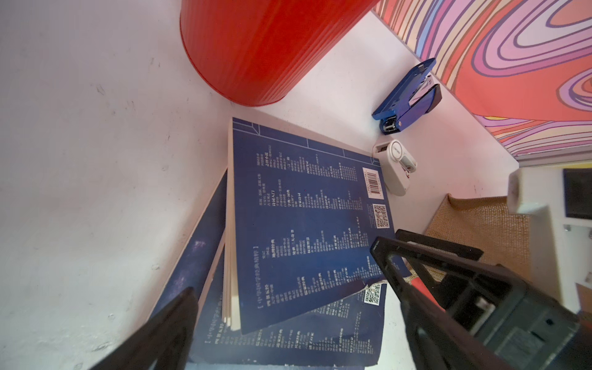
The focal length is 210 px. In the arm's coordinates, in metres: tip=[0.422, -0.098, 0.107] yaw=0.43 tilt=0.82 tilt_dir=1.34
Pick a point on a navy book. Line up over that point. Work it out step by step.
Navy book: at (309, 212)
Going straight down, the gripper lands at: (261, 276)
Offset right in the image ≈ 0.046 m
Offset up in the image ≈ 0.037 m
Image right, in the arm's axes = (cos(yaw), sin(yaw)) = (cos(0.43), sin(0.43)) = (0.909, 0.417)
Image up, in the arm's axes = (-sin(yaw), cos(yaw)) = (-0.417, 0.909)
Move = offset right · image right + offset up · image up = 0.046 · (0.909, 0.417) + 0.037 · (-0.417, 0.909) = (0.026, 0.053) m
New position = tip + move = (0.422, -0.098) + (0.026, 0.053) = (0.448, -0.045) m
Distance to move = √(0.026² + 0.053²) = 0.059 m
Lined up to begin with (within 0.02 m)? 0.059 ≥ 0.02, so no
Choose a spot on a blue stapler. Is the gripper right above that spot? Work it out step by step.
Blue stapler: at (416, 95)
Going straight down, the gripper lands at: (261, 276)
Offset right in the image ≈ 0.242 m
Offset up in the image ≈ 0.195 m
Image right, in the arm's axes = (cos(yaw), sin(yaw)) = (cos(0.43), sin(0.43)) = (0.909, 0.417)
Image up, in the arm's axes = (-sin(yaw), cos(yaw)) = (-0.417, 0.909)
Move = offset right · image right + offset up · image up = 0.242 · (0.909, 0.417) + 0.195 · (-0.417, 0.909) = (0.139, 0.278) m
New position = tip + move = (0.422, -0.098) + (0.139, 0.278) = (0.561, 0.180) m
Distance to move = √(0.139² + 0.278²) = 0.311 m
Lined up (within 0.02 m)? 0.311 ≥ 0.02, so no
